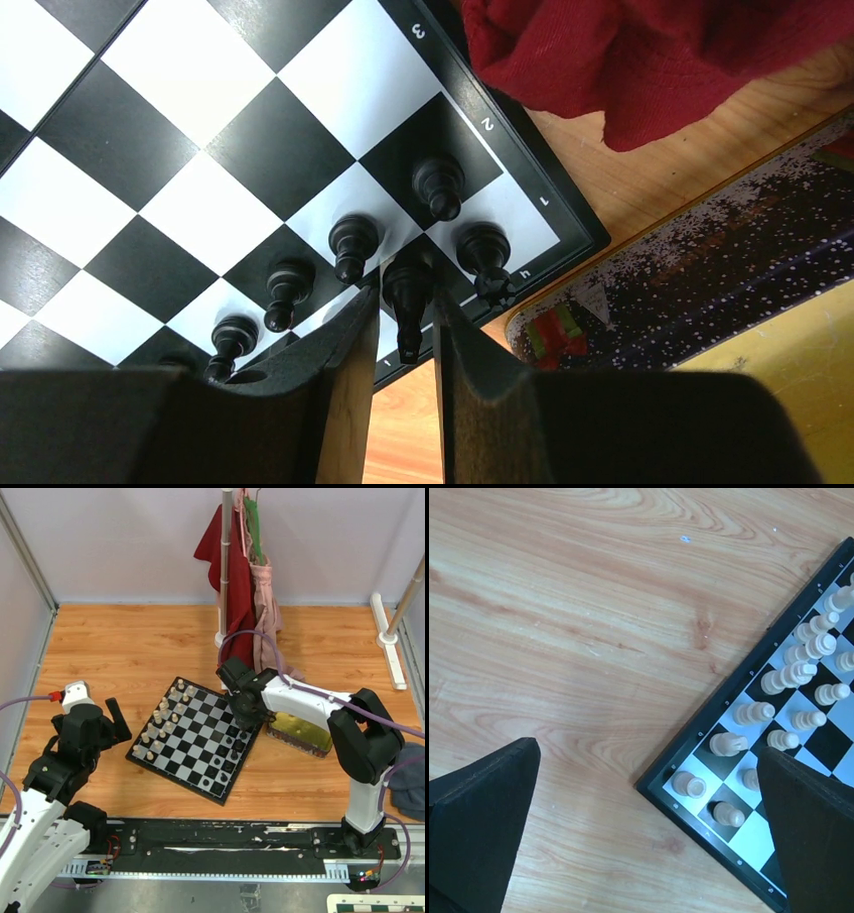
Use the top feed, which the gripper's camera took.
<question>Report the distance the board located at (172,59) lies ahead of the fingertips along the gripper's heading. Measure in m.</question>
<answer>About 0.026 m</answer>
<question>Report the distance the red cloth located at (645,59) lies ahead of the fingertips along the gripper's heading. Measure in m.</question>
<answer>About 0.013 m</answer>
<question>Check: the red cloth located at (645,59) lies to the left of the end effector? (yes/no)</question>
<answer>No</answer>
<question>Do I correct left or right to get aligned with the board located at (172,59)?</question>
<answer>Left</answer>
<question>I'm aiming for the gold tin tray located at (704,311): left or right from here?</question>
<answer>Right</answer>
